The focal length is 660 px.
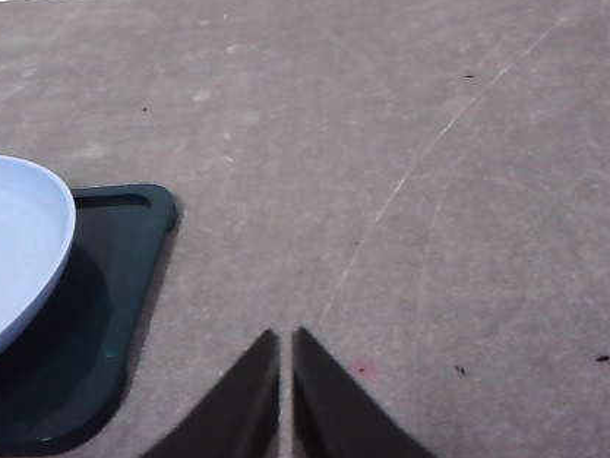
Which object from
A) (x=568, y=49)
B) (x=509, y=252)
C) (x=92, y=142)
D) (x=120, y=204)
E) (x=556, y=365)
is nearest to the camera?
(x=556, y=365)

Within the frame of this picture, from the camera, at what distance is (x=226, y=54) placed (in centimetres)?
51.7

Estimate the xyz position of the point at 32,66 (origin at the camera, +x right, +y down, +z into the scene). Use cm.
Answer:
(-22.5, -13.4, 53.5)

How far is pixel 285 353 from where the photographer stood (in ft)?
0.857

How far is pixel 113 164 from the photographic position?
0.400 m

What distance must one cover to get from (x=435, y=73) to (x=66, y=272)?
0.907 feet

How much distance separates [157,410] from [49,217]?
12.6cm

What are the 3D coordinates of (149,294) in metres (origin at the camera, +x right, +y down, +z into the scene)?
(-0.072, 0.030, 0.306)

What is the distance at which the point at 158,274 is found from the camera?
31.6 cm

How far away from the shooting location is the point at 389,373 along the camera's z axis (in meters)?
0.259

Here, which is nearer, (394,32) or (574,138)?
(574,138)

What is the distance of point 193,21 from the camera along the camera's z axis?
58.1cm

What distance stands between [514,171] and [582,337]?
4.54 inches

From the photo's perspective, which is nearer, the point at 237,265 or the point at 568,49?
the point at 237,265

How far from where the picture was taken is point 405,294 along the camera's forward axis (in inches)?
11.46

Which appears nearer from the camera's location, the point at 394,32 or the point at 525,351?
the point at 525,351

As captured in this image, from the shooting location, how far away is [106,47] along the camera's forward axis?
1.814 feet

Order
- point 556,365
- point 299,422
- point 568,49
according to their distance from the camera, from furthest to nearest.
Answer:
point 568,49
point 556,365
point 299,422

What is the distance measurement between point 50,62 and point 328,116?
0.861ft

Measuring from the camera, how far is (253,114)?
43.4 centimetres

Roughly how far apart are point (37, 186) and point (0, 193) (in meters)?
0.028

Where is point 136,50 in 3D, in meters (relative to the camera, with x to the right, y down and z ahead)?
(-0.140, -0.149, 0.540)

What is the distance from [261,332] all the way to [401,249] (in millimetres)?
80
